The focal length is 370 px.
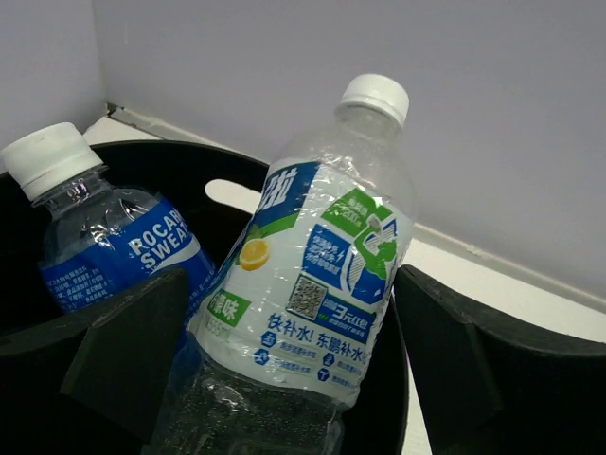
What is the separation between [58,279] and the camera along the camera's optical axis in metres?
0.174

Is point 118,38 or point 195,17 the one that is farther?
point 118,38

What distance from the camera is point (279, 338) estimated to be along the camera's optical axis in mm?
121

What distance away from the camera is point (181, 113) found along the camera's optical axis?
21.84 inches

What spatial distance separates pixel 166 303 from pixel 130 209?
0.074 meters

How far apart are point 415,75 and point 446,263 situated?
279 millimetres

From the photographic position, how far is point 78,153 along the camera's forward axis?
0.175m

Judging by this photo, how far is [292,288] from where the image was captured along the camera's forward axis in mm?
124

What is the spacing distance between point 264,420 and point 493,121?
0.455 metres

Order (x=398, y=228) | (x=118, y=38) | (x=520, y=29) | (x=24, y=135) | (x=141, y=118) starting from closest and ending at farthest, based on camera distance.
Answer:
(x=398, y=228), (x=520, y=29), (x=24, y=135), (x=118, y=38), (x=141, y=118)

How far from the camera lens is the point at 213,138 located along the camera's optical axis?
1.882ft

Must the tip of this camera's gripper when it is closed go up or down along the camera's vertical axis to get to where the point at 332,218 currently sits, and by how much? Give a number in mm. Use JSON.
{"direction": "up", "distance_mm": 21}

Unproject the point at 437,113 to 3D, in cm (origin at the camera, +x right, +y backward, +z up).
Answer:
(16.5, -46.1, 14.9)

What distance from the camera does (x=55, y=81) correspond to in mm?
451

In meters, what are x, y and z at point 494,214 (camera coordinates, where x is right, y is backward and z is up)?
(0.284, -0.554, 0.027)

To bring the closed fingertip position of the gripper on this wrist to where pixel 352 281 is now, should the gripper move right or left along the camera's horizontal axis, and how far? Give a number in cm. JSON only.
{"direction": "right", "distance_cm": 2.2}

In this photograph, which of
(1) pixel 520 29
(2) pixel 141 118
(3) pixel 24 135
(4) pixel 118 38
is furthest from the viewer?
(2) pixel 141 118

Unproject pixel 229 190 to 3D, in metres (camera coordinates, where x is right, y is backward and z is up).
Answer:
(-0.106, -0.519, 0.060)

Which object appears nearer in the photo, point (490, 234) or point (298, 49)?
point (298, 49)

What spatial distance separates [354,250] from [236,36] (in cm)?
41.6

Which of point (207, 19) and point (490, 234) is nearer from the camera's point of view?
point (207, 19)

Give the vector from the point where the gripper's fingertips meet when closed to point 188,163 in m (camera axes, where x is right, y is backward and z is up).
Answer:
(-0.067, -0.082, 0.060)

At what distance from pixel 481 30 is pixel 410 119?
0.123 m

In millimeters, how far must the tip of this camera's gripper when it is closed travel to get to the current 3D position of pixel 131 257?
81

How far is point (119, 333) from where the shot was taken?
3.82 inches

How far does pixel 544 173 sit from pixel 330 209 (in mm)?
477

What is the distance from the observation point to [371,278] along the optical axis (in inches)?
5.25
